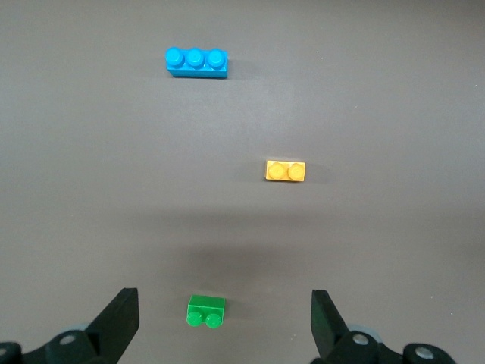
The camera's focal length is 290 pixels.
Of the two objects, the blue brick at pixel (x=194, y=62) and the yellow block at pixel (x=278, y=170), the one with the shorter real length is the yellow block.
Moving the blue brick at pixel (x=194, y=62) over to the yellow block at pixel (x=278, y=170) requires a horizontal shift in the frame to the right.
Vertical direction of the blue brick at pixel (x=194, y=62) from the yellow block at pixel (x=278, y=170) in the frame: up
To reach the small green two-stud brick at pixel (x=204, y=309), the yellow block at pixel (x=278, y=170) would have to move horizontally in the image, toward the left.
